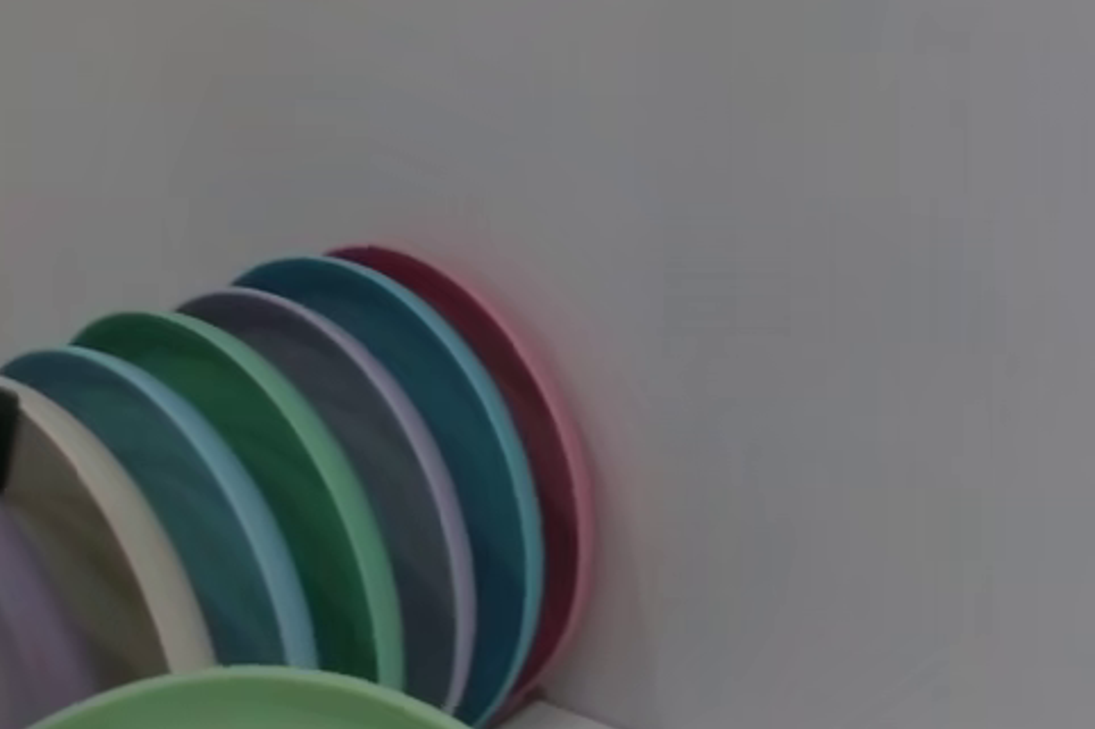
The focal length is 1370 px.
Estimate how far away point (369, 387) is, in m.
0.449
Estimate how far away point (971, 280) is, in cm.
39.0
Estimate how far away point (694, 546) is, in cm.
48.5
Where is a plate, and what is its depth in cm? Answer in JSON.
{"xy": [346, 384], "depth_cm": 45.5}
